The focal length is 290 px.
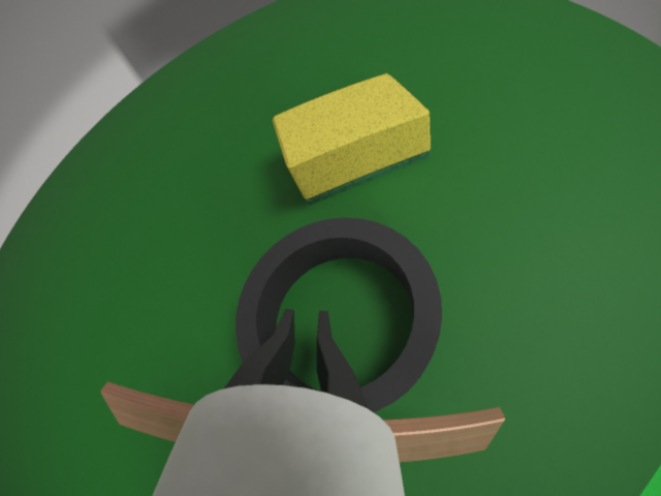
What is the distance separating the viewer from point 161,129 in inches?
13.29

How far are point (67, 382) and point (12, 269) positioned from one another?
17.60 inches

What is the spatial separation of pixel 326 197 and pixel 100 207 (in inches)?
12.18

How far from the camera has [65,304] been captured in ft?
0.762

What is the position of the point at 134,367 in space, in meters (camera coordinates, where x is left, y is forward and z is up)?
(0.144, 0.172, -0.088)

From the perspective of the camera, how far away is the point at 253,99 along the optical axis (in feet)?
0.968

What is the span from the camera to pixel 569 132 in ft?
0.555

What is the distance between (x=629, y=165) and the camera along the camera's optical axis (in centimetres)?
14.0

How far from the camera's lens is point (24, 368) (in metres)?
0.212

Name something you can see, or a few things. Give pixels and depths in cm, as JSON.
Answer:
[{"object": "sponge", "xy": [352, 136], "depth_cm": 16.0}]

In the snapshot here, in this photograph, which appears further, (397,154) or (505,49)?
(505,49)

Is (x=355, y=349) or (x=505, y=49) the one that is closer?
(x=355, y=349)

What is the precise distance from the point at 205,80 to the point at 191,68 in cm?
12.0

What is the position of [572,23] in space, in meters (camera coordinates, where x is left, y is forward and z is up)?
(-0.391, 0.258, 0.363)

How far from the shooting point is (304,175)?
171mm

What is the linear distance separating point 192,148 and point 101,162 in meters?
0.247

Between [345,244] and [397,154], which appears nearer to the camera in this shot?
[345,244]

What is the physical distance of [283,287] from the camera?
0.164m
